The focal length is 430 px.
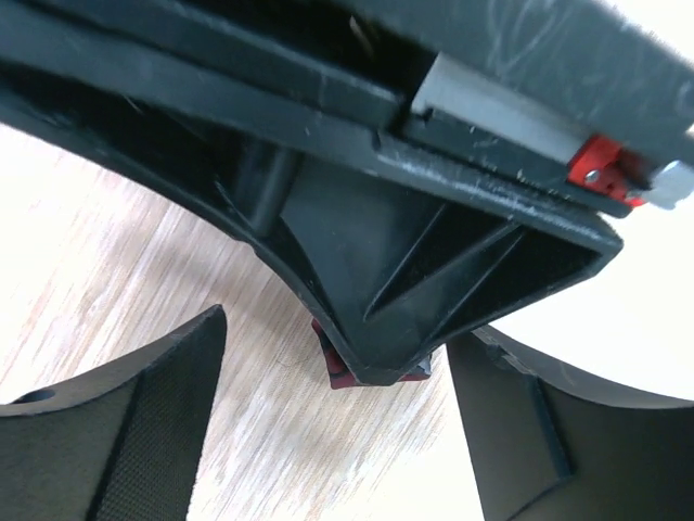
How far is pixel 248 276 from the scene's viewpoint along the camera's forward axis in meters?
0.157

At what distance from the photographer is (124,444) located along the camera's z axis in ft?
0.254

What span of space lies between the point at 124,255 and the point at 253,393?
7.0 cm

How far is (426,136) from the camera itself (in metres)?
0.055

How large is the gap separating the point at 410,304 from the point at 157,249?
10.1cm

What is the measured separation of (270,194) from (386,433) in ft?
0.424

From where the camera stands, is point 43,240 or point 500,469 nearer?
point 500,469

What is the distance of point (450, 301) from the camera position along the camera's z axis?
0.105 metres

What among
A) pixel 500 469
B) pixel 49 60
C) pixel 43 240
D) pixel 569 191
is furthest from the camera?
pixel 43 240

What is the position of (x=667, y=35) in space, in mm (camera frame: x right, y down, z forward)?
(117, -83, 155)

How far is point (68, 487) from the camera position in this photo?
0.063 meters

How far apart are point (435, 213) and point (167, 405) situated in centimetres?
7.4

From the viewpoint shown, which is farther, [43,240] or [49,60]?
[43,240]

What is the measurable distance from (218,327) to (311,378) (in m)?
0.043

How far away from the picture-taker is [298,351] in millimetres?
160

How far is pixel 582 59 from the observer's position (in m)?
0.044

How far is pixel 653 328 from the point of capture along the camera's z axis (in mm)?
161

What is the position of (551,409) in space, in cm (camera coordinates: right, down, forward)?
(3.7, 2.7, 7.7)

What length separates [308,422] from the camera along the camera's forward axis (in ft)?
0.532

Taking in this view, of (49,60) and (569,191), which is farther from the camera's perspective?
(569,191)

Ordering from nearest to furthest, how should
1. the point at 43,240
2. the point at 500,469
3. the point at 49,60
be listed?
1. the point at 49,60
2. the point at 500,469
3. the point at 43,240

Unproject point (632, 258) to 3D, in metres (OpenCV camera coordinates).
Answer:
(0.108, -0.002, 0.159)

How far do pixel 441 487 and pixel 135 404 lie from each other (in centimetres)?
13.0
